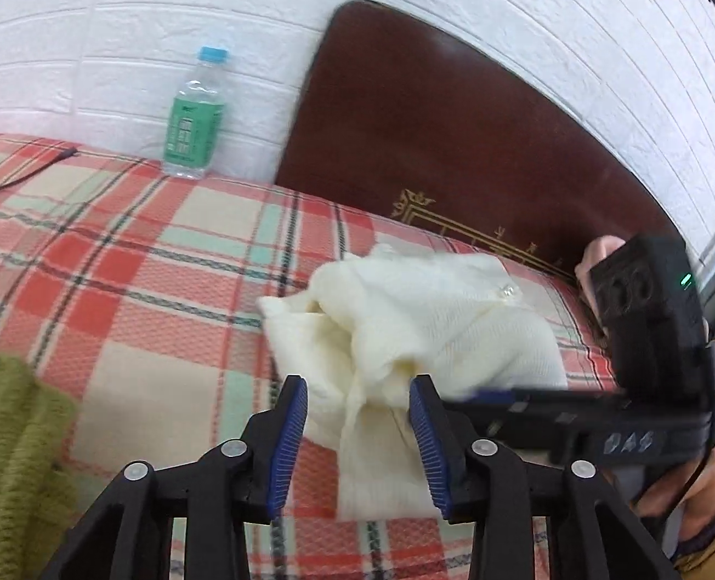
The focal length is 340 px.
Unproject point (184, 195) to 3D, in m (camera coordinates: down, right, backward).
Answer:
(-0.082, -0.149, -0.257)

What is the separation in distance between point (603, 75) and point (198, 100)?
0.608m

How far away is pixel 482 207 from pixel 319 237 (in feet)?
1.008

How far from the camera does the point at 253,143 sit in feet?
1.238

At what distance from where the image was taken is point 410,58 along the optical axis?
1.092ft

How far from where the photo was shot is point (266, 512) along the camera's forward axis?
6.1 cm

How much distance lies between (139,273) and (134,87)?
0.303 m

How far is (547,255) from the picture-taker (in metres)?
0.562

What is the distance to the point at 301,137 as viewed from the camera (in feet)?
1.242

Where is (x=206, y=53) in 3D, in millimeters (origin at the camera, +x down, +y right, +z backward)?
(-259, -165, -276)

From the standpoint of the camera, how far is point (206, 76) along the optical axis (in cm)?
29.5

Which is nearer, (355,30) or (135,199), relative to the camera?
(135,199)

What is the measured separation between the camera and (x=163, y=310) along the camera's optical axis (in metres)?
0.161

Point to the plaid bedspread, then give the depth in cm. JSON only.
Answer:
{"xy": [138, 269], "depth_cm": 17.4}

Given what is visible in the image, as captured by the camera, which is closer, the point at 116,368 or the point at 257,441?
the point at 257,441

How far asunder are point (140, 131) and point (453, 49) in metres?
0.405

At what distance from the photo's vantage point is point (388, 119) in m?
0.381

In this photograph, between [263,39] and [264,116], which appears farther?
[264,116]
